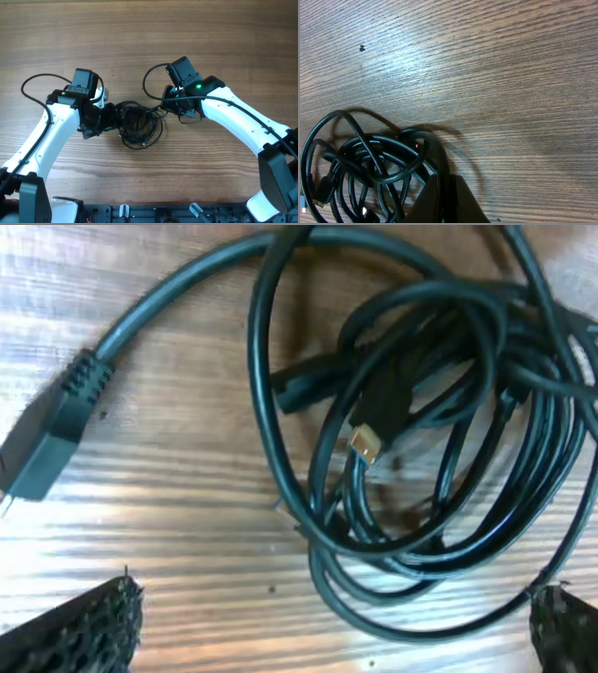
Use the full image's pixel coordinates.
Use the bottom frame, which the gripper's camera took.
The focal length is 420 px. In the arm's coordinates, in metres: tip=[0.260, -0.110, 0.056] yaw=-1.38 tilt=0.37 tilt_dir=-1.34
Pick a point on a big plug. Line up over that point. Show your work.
Big plug: pixel (50, 442)
Going straight down, the gripper lands at: (292, 510)
Error right in the picture ≈ -0.060 m
Error up in the picture ≈ 0.030 m
Picture right, in the arm's axes = (cos(yaw), sin(yaw)) = (cos(-1.38), sin(-1.38)) = (0.190, -0.982)
Picture up, in the arm's axes = (-sin(yaw), cos(yaw)) = (0.982, 0.190)
Move = error right · picture right + error up · picture up = -0.060 · (0.190, -0.982) + 0.030 · (0.982, 0.190) = (0.018, 0.065) m
Target = tip + move = (0.260, -0.110) + (0.018, 0.065) = (0.278, -0.045) m
Length of the move = √(0.018² + 0.065²) = 0.067 m
Lined up to begin with (within 0.02 m)? 0.067 ≥ 0.02, so no
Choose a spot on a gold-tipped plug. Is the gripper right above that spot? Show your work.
Gold-tipped plug: pixel (370, 440)
Going straight down, the gripper lands at: (292, 510)
Error right in the picture ≈ 0.018 m
Error up in the picture ≈ 0.027 m
Picture right, in the arm's axes = (cos(yaw), sin(yaw)) = (cos(-1.38), sin(-1.38)) = (0.190, -0.982)
Picture up, in the arm's axes = (-sin(yaw), cos(yaw)) = (0.982, 0.190)
Move = error right · picture right + error up · picture up = 0.018 · (0.190, -0.982) + 0.027 · (0.982, 0.190) = (0.030, -0.013) m
Target = tip + move = (0.260, -0.110) + (0.030, -0.013) = (0.290, -0.123) m
Length of the move = √(0.030² + (-0.013)²) = 0.033 m
Lined up (within 0.02 m)? 0.033 ≥ 0.02, so no
